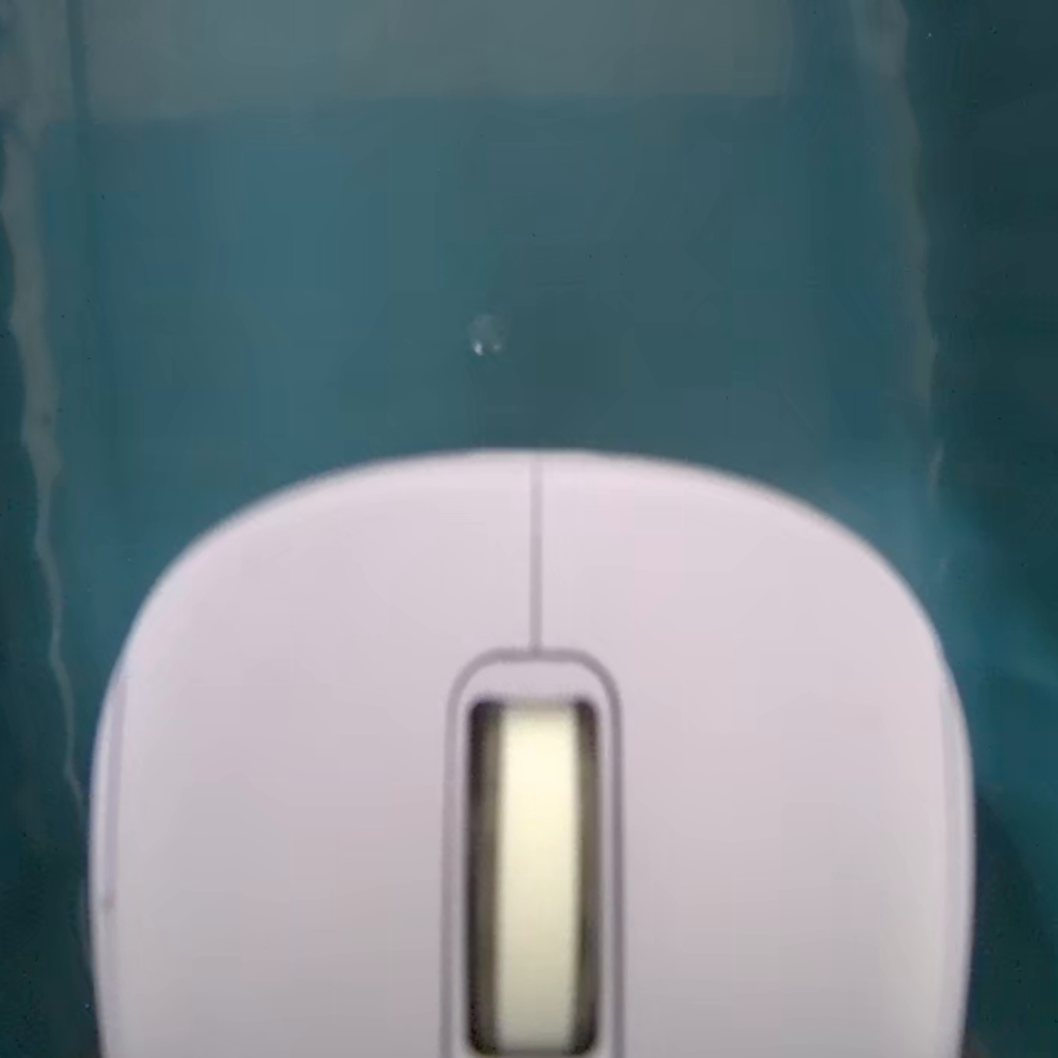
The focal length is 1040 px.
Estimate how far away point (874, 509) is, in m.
0.163
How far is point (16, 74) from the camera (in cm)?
15.1
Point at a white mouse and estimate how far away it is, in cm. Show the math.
Location: (499, 1029)
Endpoints: (92, 899), (969, 899)
Apparent size = 969 - 92 = 877 px
Actual size ≈ 5.5 cm
Depth = focal length × actual size / apparent size = 1040 × 5.5 / 877 = 6.5 cm
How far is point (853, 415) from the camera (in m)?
0.163
